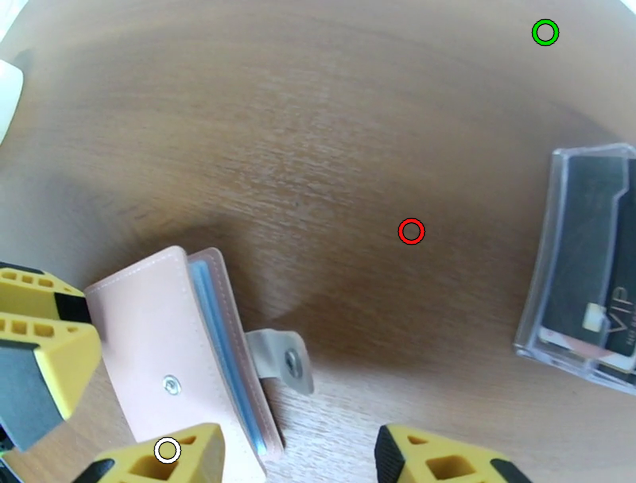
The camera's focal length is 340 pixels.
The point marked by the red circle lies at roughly 13.9 cm from the camera.
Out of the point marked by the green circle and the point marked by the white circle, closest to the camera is the point marked by the white circle.
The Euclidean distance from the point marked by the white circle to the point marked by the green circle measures 27.8 cm.
